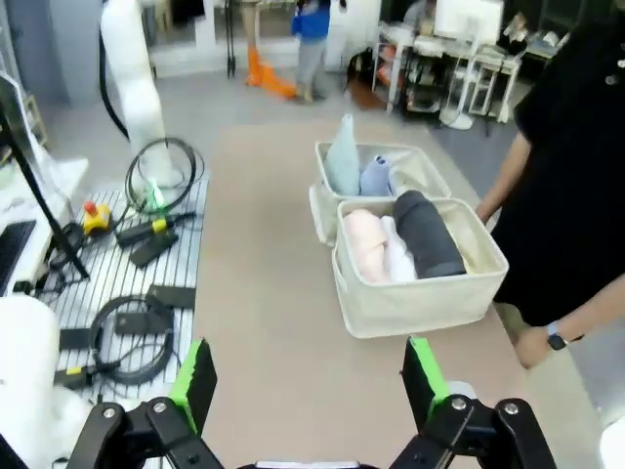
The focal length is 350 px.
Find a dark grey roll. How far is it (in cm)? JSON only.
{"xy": [420, 225], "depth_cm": 60.4}
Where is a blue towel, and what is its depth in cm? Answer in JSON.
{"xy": [374, 178], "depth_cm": 74.6}
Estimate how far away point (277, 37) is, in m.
3.769
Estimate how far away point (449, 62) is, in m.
2.802
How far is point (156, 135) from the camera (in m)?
0.921
